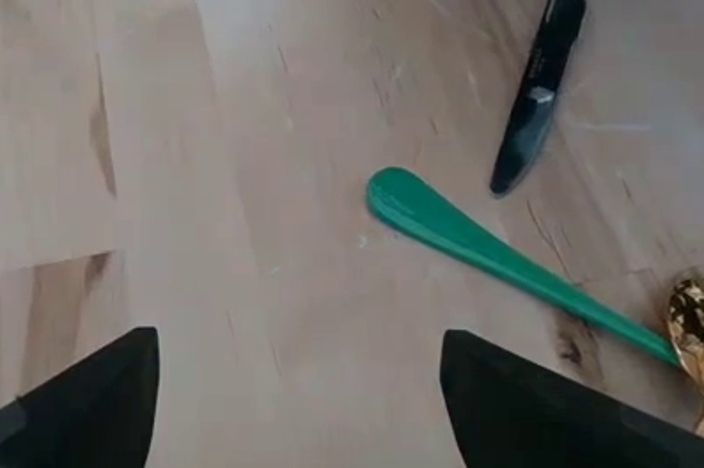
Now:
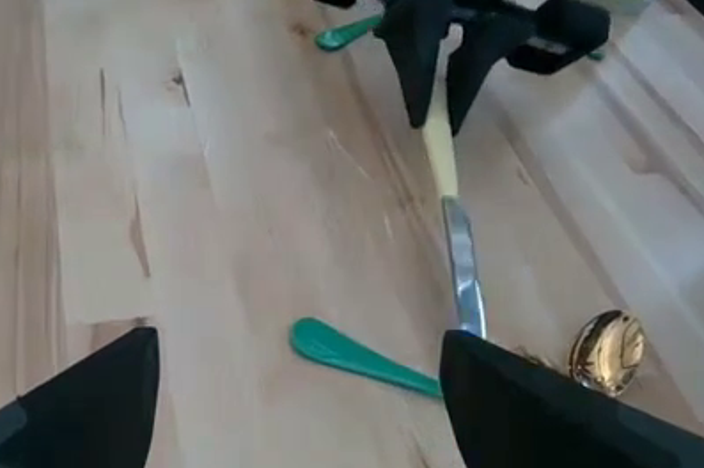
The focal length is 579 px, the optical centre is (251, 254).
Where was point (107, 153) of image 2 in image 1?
[61, 16]
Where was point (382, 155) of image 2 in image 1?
out of view
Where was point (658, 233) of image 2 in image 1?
out of view
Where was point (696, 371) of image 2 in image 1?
out of view
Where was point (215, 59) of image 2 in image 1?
out of view
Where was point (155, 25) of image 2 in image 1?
out of view
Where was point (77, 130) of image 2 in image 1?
out of view
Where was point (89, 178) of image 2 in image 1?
[36, 55]
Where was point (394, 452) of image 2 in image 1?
hidden
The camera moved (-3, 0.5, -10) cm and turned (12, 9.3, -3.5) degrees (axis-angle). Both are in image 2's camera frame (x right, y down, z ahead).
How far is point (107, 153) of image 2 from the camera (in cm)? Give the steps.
Same point in image 1: (61, 16)
Lens distortion: small
With the camera's turn undone = (61, 16) rotated by (-12, -9.3, 3.5) degrees = (-22, 124)
Disparity in x = -22 − 107 = -129 px
Pixels from centre = -22 − 251 = -273 px
Depth = (focal length × move right − pixels from centre × move ahead) ÷ disparity = (579 × (-3) − (-273) × (-10)) ÷ (-129) = (-1737 − 2730) ÷ (-129) = -4467 ÷ (-129) = 34.6 cm
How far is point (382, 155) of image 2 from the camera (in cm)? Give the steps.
Same point in image 1: out of view, so can't triangulate
Estimated depth ≈ 38.0 cm
